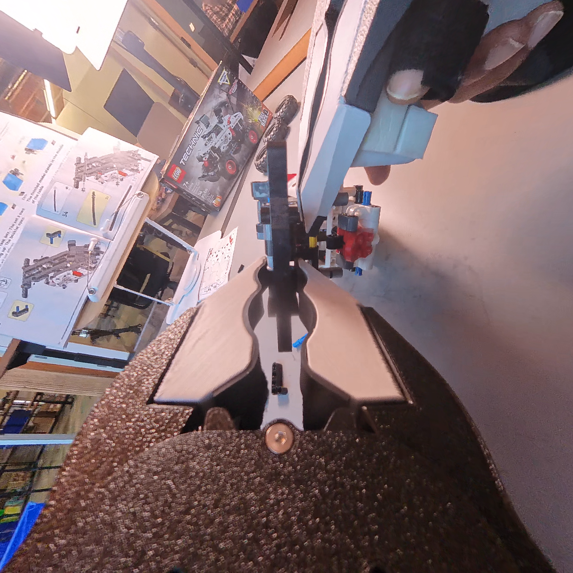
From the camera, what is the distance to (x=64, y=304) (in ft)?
1.287

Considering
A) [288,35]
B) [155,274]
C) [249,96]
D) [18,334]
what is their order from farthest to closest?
[155,274] → [288,35] → [249,96] → [18,334]

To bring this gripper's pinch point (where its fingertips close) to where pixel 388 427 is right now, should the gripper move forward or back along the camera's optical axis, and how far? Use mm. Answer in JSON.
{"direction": "back", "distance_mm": 95}

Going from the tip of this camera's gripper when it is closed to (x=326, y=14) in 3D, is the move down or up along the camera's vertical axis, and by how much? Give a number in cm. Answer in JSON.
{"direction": "up", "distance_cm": 11.9}

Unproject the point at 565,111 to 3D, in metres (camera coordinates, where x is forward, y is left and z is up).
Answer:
(0.151, -0.176, 0.110)

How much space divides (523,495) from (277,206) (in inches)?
6.71

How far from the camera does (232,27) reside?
269.0 centimetres

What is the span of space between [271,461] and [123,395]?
0.144 feet

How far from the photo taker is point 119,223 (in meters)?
0.434

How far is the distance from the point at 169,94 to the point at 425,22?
441.0 centimetres

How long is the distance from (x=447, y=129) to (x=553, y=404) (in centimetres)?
21.6

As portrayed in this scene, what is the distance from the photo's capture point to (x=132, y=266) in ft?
6.995

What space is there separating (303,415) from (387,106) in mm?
215

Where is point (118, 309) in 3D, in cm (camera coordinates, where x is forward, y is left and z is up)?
(420.8, 293.3, -40.5)

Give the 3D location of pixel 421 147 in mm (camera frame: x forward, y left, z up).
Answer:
(120, -67, 70)

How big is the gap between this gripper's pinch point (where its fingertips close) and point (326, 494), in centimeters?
12.1

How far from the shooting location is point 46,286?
0.390 metres

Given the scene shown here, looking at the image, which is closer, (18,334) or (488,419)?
(488,419)

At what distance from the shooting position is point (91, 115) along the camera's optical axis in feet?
11.075

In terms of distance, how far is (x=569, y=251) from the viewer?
12.7cm

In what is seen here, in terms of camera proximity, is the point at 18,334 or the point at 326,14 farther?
the point at 18,334

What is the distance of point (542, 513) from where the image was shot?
0.340 feet

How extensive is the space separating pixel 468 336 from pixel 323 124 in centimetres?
14.4

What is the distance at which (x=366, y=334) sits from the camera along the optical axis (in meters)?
0.084

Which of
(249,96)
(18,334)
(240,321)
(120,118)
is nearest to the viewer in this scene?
(240,321)

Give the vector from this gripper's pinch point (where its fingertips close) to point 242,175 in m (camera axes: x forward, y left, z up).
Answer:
(0.427, 0.105, 0.253)

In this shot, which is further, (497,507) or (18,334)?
(18,334)
